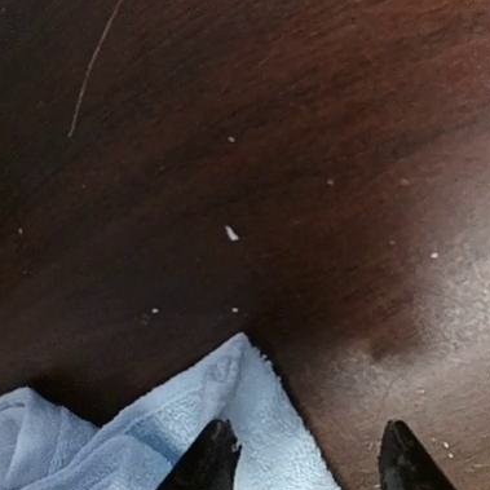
Q: Check the distance from my fingertips to the white towel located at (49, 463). (in centimetres)
A: 9.3 cm.
